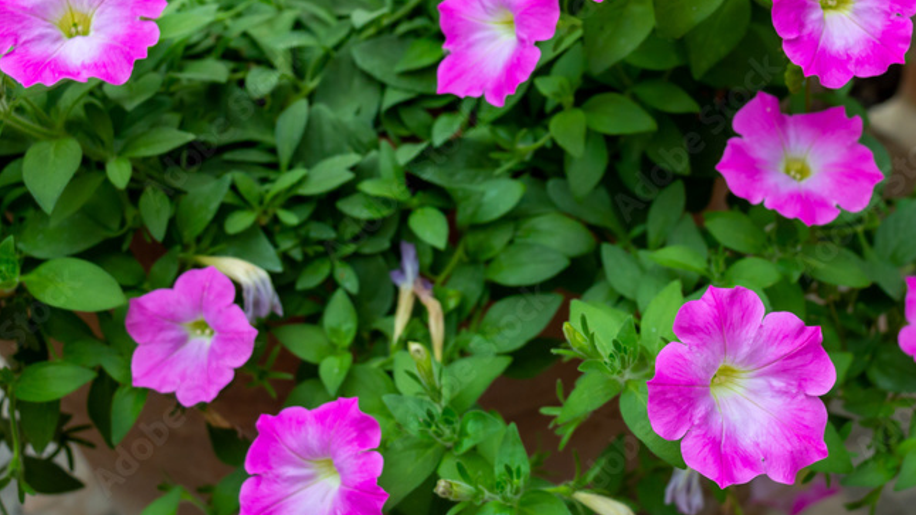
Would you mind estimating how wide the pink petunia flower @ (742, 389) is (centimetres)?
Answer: about 6.1 cm
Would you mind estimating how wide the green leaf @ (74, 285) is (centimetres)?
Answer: about 1.7 cm
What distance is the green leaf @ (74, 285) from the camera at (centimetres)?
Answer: about 57.9 cm
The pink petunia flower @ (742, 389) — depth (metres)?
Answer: about 0.529 m
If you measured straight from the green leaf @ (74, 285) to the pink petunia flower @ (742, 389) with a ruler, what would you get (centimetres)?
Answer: about 22.3 cm
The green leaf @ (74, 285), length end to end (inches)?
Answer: about 1.3 in
